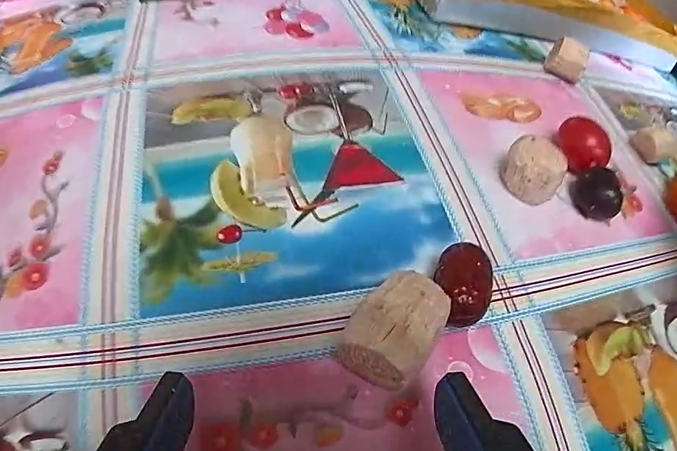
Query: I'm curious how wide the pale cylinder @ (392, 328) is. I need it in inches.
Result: 1.0 inches
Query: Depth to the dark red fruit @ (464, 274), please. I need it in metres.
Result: 0.144 metres
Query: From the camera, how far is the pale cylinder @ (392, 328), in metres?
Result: 0.123 metres
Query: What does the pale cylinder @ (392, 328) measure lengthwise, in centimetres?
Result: 3.6 centimetres
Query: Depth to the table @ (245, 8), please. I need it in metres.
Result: 0.261 metres
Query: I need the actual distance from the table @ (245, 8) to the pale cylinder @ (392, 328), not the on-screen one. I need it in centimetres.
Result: 24.1 centimetres
